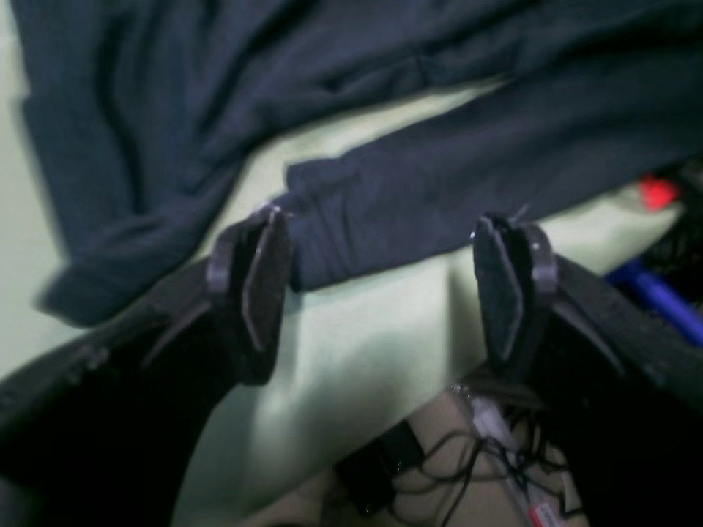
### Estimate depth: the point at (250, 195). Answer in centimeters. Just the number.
18.5

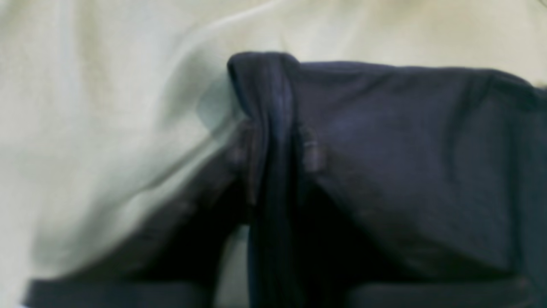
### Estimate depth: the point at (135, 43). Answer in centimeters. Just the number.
14.4

